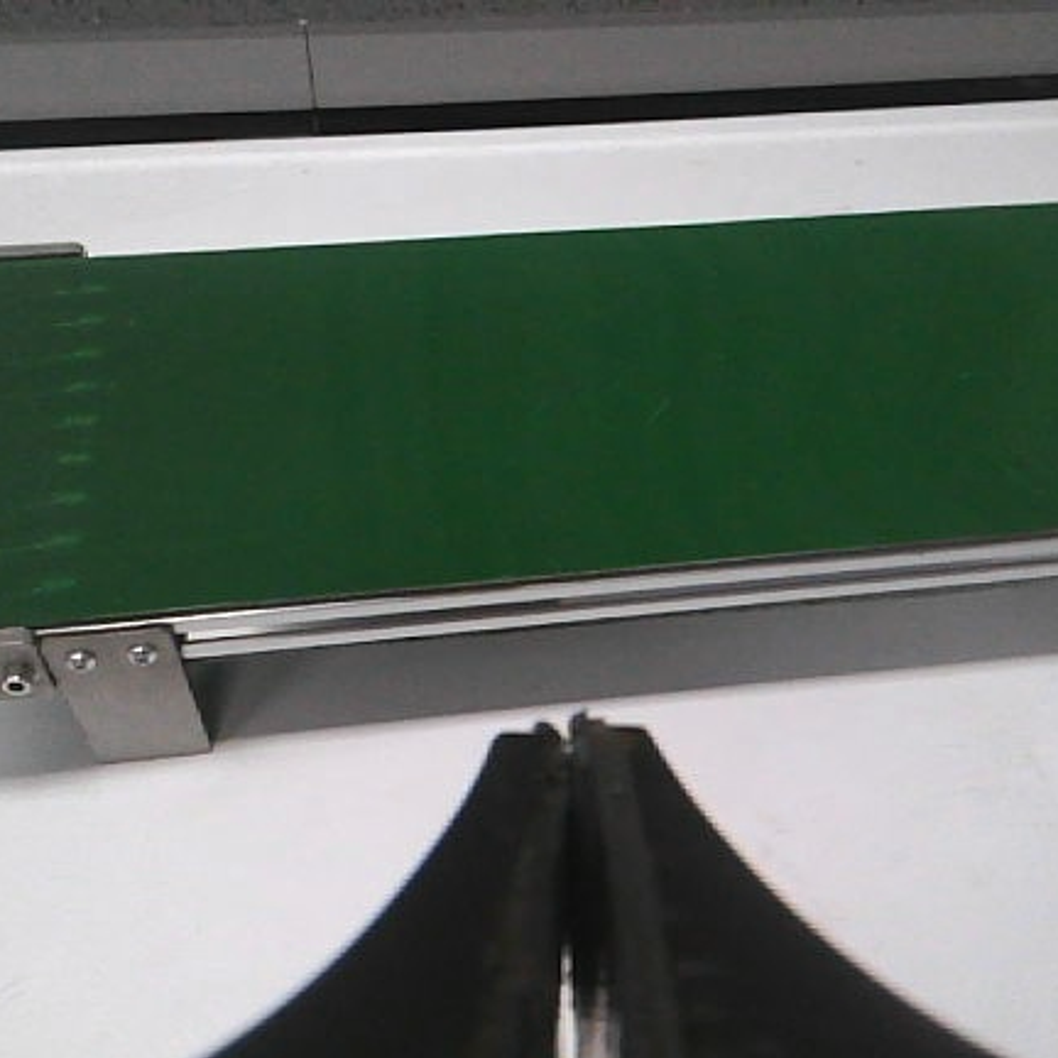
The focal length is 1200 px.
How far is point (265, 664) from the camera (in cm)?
39.5
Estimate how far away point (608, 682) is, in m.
0.400
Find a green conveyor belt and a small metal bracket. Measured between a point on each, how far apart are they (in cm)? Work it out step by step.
Green conveyor belt: pixel (74, 439), depth ≈ 35.9 cm
Small metal bracket: pixel (123, 684), depth ≈ 33.8 cm
Difference in the image plane ≈ 7.4 cm
Depth difference = 35.9 - 33.8 = 2.1 cm
Total distance = sqrt(difference in the image plane^2 + depth difference^2) = sqrt(7.4^2 + 2.1^2) = 7.7 cm
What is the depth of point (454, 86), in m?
0.577
